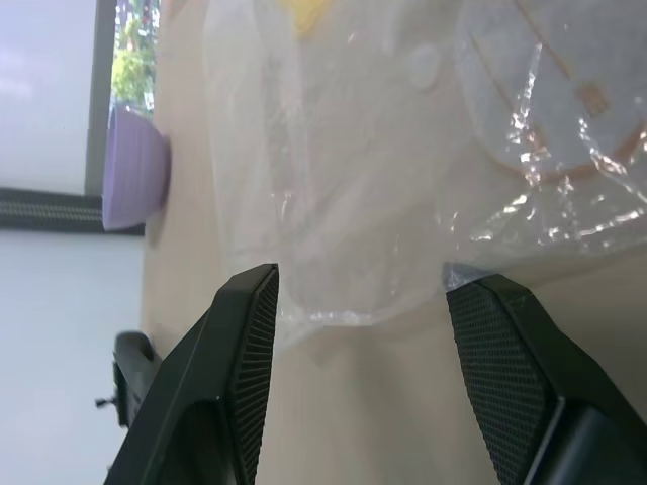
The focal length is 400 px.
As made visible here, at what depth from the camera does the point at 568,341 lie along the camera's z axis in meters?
0.07

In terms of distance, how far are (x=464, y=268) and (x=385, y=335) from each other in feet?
0.11

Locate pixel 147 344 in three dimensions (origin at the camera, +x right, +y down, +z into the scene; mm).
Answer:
(-184, 100, 419)

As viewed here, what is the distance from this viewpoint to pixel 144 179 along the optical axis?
0.40 m

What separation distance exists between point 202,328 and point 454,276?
0.06m

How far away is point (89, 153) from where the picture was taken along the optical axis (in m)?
0.67

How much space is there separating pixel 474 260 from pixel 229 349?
0.188ft

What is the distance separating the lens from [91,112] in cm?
66.5

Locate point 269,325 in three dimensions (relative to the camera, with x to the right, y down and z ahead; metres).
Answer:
(-0.011, 0.017, 0.086)

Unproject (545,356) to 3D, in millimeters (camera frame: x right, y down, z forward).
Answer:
(35, 17, 63)

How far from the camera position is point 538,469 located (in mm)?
63

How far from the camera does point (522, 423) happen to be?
0.07 m

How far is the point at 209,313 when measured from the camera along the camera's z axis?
2.81 inches

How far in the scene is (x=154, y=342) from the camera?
1.570 feet

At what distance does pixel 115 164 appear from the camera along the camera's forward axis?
0.36m

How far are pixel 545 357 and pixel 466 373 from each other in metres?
0.03
